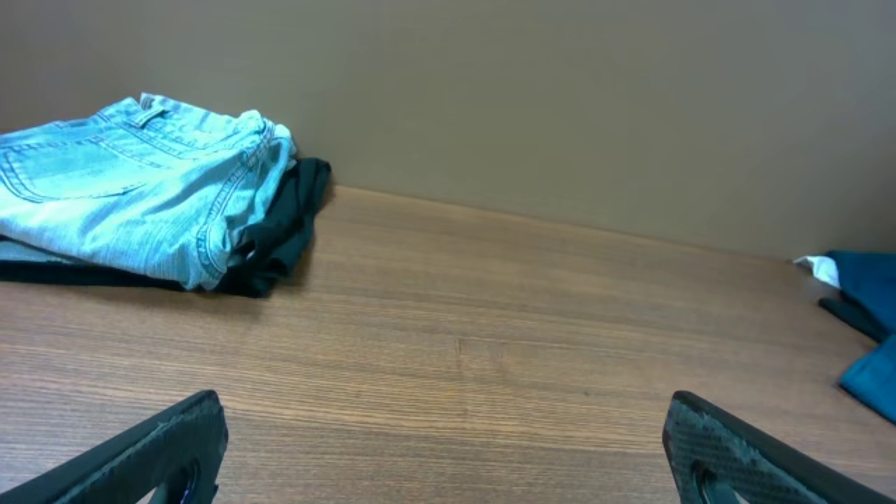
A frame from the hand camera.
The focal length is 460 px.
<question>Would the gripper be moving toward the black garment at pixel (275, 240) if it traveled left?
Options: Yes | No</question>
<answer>Yes</answer>
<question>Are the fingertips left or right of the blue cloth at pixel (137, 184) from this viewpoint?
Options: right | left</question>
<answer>right</answer>
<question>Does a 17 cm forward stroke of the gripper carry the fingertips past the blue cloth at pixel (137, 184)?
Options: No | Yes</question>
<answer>No</answer>
